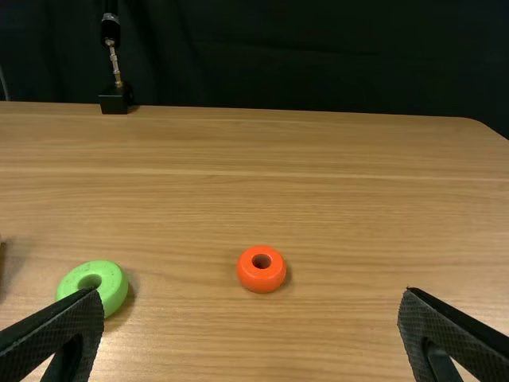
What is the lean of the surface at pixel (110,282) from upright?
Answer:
about 90 deg
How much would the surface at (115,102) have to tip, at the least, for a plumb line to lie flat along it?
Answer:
about 5 deg
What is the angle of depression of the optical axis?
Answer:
about 36 deg
